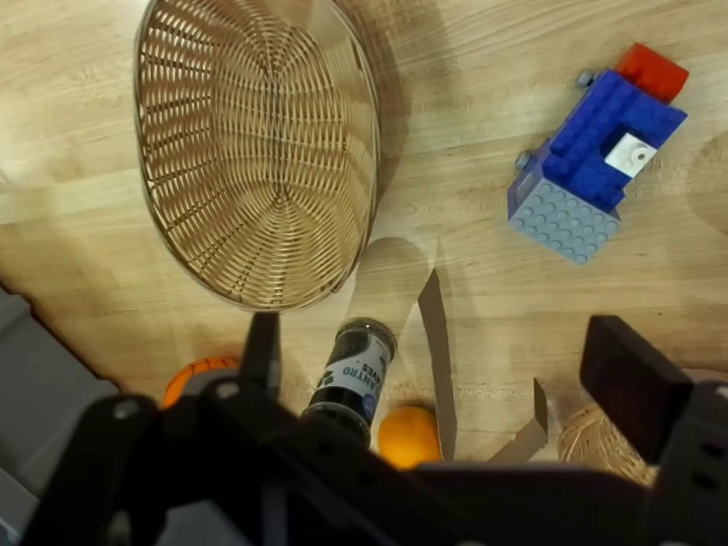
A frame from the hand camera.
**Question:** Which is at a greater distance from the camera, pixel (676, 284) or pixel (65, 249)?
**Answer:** Pixel (65, 249).

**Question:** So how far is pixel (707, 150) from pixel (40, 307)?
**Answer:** 563 millimetres.

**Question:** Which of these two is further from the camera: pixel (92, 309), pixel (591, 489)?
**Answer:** Pixel (92, 309).

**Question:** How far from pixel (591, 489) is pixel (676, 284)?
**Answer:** 330 millimetres.

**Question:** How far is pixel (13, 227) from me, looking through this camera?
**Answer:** 488 millimetres.

